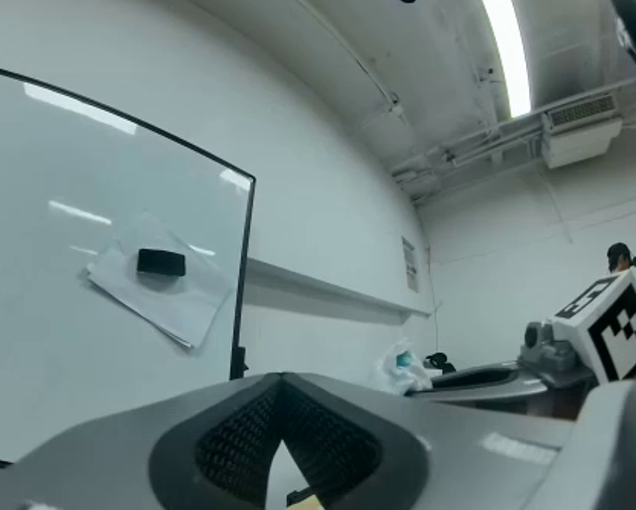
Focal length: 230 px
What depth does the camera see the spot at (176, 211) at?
Maybe 54 centimeters.

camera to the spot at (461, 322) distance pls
It's about 259 centimeters away.

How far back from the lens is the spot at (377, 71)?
I'd estimate 179 centimeters.

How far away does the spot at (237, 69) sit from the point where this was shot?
Somewhere near 112 centimeters.

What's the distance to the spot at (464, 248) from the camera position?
The camera is 283 centimeters from the spot at (464, 248).

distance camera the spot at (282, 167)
Estimated at 120 centimeters.

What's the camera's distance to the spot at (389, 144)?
Its depth is about 242 centimeters.

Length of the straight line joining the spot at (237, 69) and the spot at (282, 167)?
I'd say 70 centimeters.

